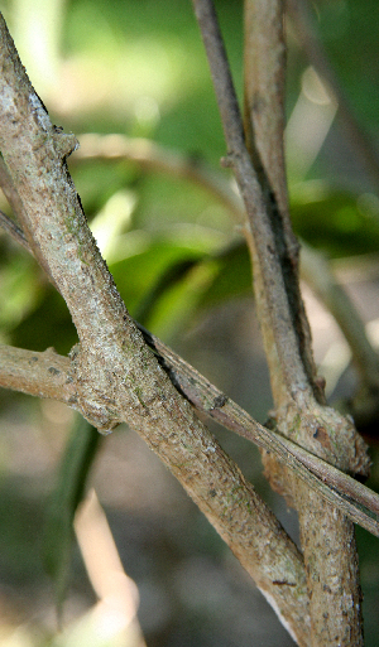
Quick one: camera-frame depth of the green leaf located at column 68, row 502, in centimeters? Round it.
26 cm.
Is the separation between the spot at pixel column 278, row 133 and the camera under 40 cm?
Yes.
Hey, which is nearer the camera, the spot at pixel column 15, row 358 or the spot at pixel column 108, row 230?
The spot at pixel column 15, row 358.
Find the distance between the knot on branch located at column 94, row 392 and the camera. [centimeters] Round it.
18 cm.
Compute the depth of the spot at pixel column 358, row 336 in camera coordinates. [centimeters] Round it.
30 cm.
